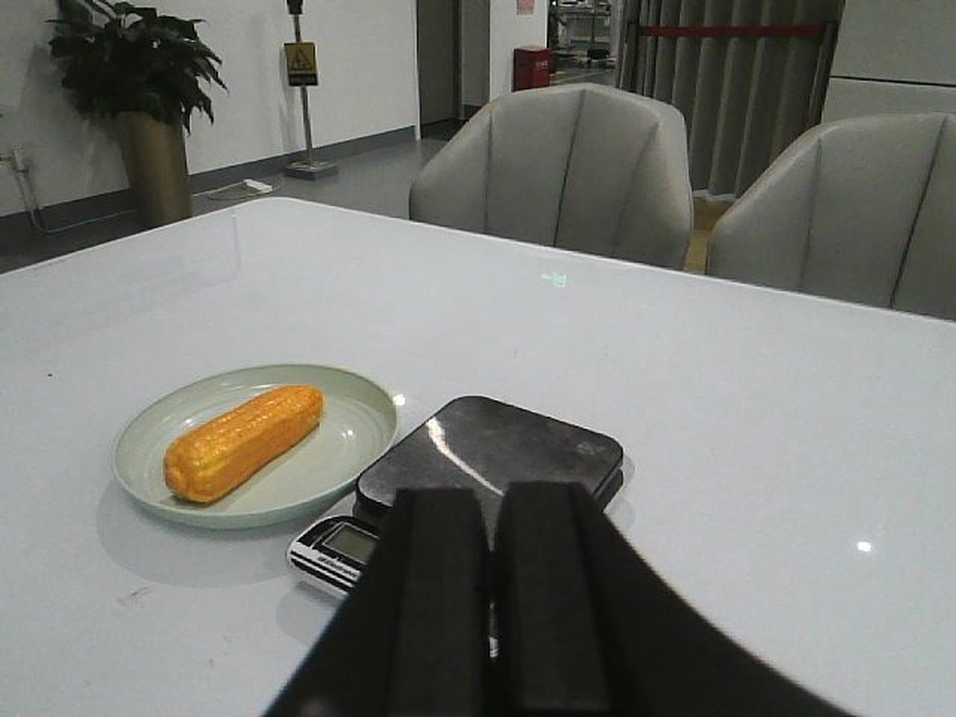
The real-world width of the corn is close to 4.5 cm.
The span of the corn along its longest direction is 12.9 cm.
